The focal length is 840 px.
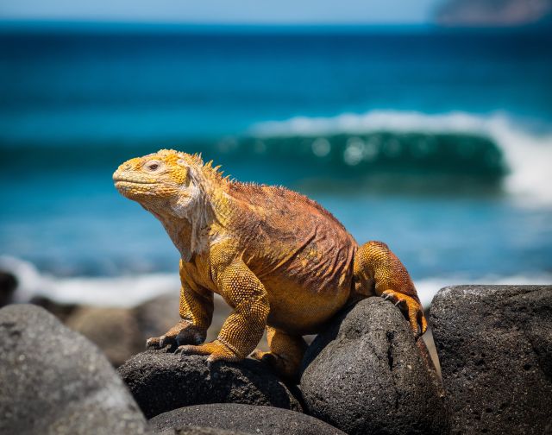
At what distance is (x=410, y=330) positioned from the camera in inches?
258

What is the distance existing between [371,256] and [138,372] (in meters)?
2.08

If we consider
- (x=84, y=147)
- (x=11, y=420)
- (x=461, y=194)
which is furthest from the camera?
(x=84, y=147)

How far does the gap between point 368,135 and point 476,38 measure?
20696 mm

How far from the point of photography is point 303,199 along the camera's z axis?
7.14 m

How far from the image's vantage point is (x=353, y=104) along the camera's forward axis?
115ft

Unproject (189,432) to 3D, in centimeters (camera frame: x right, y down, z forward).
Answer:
(-52, 128, 500)

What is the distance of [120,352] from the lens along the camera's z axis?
40.0ft

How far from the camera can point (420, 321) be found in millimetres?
6945

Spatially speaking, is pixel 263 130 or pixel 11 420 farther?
pixel 263 130

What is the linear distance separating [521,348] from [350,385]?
1276mm

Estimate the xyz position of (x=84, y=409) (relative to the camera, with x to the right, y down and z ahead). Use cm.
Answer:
(-101, 101, 440)

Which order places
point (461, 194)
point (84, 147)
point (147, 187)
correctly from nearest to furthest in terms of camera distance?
point (147, 187)
point (461, 194)
point (84, 147)

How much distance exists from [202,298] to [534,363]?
2.67m

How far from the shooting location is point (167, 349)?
6.81 metres

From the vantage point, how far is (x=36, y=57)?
44156 millimetres

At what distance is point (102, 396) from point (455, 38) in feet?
156

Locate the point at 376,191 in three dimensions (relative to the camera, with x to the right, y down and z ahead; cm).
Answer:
(294, -77, 2456)

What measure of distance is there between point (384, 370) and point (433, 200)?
17490mm

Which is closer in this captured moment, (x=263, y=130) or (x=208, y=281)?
(x=208, y=281)

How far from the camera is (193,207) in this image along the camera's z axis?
6293 millimetres

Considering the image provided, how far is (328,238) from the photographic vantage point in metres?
6.89

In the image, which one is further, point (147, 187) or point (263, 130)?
point (263, 130)
